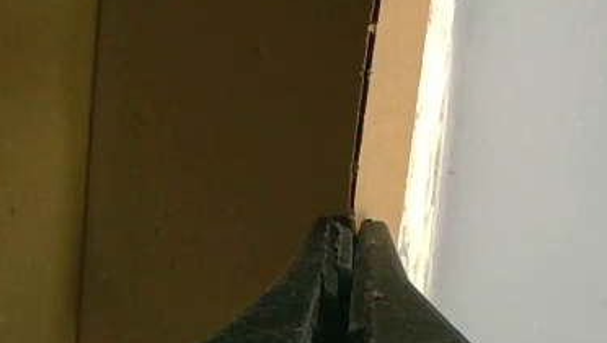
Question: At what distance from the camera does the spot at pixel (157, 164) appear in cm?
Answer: Around 19.7 cm

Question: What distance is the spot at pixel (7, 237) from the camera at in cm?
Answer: Around 17.9 cm

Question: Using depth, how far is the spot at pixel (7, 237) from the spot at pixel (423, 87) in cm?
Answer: Around 40.3 cm

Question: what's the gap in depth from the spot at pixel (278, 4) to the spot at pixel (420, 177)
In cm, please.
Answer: Around 40.6 cm

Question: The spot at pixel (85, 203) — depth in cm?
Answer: Around 20.5 cm

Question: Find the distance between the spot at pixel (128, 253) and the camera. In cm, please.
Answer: Around 20.3 cm

